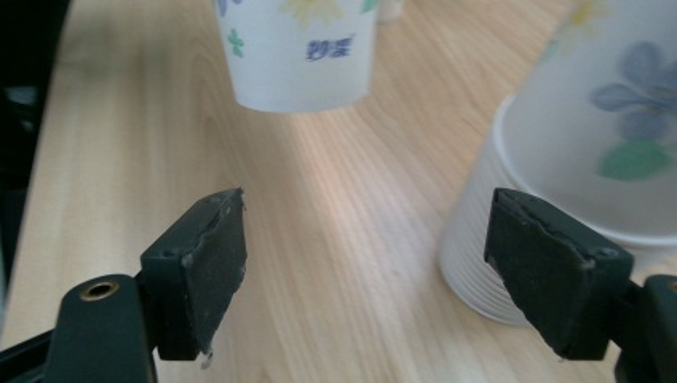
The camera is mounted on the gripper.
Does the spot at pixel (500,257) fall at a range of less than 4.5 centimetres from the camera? no
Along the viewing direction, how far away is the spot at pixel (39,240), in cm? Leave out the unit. 21.4
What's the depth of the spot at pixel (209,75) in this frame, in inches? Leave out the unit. 11.7
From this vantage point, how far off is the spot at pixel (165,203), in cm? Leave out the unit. 22.4
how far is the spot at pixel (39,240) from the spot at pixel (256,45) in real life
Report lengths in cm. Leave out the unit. 20.4
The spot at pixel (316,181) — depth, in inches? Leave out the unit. 9.0
